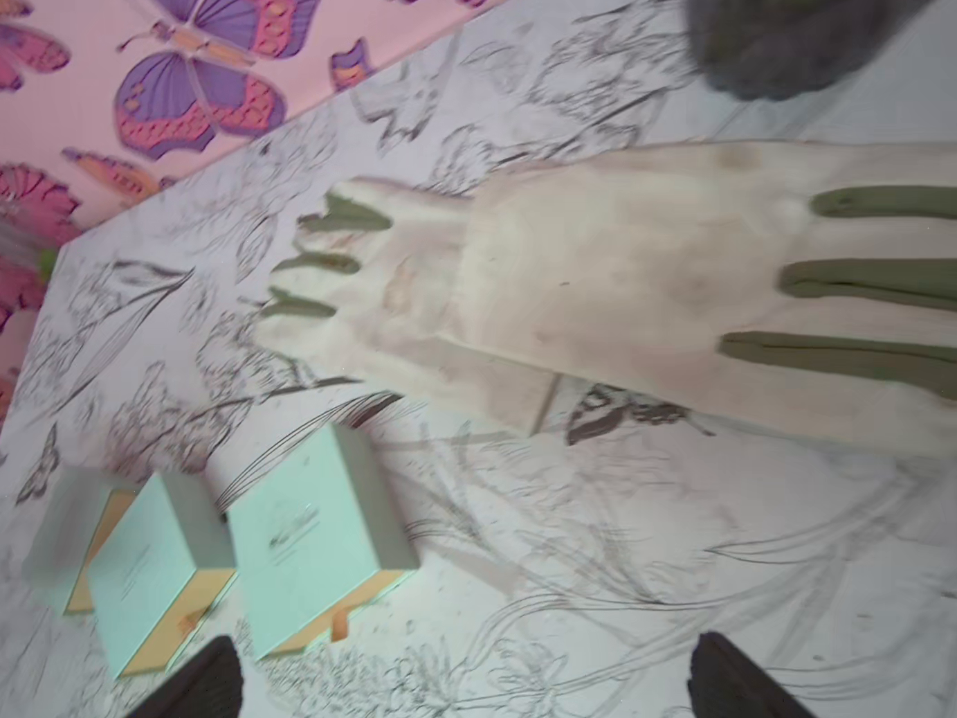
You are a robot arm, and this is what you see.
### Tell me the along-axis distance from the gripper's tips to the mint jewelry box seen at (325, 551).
12.6 cm

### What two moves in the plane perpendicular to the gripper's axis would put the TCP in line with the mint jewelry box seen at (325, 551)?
7.6 cm left, 9.3 cm down

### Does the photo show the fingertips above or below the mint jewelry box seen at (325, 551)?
below

